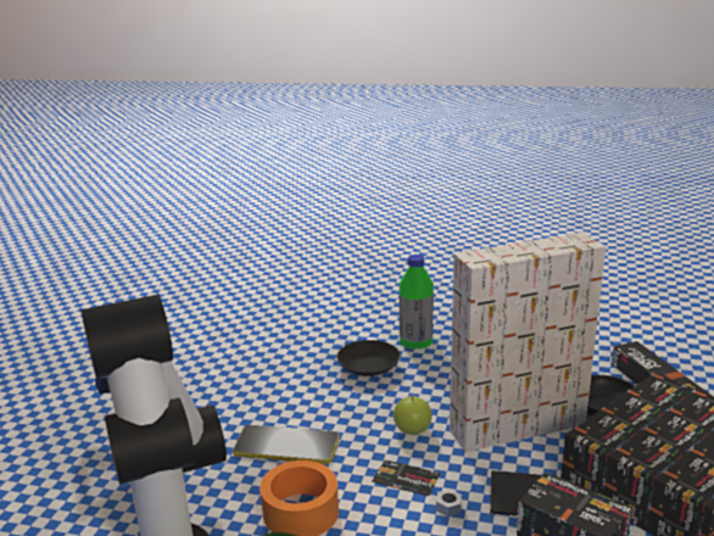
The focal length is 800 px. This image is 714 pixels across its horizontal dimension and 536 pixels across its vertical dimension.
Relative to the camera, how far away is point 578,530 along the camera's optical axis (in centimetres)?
80.0

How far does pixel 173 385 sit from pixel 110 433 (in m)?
0.111

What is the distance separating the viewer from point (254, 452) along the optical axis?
1189 millimetres

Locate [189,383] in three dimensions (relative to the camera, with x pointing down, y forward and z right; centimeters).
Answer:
(20.1, 138.7, -29.2)

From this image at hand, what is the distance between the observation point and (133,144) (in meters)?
2.840

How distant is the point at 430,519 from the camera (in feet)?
3.477

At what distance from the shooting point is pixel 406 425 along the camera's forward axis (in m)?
1.207

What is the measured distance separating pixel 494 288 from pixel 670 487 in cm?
32.9

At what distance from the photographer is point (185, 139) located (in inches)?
113.07

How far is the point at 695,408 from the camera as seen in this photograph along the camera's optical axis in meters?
1.129

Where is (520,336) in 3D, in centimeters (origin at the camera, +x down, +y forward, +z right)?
(9.7, 113.6, 23.0)

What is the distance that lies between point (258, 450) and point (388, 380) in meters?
0.282

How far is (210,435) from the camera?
41.13 inches

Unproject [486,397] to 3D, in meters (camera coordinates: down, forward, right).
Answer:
(0.187, 1.160, 0.187)

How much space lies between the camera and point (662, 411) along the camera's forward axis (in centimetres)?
112.6
